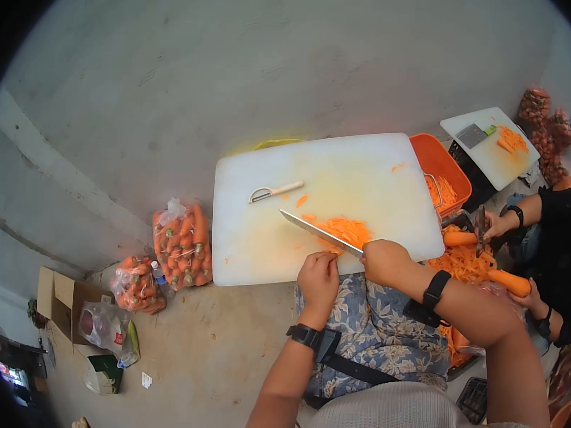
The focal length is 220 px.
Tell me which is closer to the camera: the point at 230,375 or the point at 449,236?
the point at 449,236

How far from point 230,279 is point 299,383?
10.90 inches

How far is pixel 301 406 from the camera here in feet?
1.130

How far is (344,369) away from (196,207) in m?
0.805

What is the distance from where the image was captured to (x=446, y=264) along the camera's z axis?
0.557 m

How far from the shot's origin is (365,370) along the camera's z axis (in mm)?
319

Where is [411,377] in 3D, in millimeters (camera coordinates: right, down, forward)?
(238, 315, 280)

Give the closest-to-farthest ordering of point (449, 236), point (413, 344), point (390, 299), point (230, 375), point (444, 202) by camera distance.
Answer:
point (413, 344) → point (390, 299) → point (449, 236) → point (444, 202) → point (230, 375)

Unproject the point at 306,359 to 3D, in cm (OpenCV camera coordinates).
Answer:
(3.3, 26.5, 33.4)

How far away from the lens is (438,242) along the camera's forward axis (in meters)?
0.416

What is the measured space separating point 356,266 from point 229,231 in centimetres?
30.6

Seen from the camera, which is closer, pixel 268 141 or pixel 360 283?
pixel 360 283

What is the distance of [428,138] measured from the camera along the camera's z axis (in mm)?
671

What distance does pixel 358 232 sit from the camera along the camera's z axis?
0.449m

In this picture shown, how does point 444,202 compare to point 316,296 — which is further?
point 444,202

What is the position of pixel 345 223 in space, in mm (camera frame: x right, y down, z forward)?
(129, 20, 462)

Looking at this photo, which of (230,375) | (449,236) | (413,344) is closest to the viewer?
(413,344)

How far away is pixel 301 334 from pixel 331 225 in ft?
0.779

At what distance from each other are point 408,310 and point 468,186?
1.803 ft

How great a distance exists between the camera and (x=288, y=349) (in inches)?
13.72

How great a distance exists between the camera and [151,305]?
2.573ft

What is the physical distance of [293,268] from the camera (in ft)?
1.516

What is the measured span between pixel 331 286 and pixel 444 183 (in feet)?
2.076
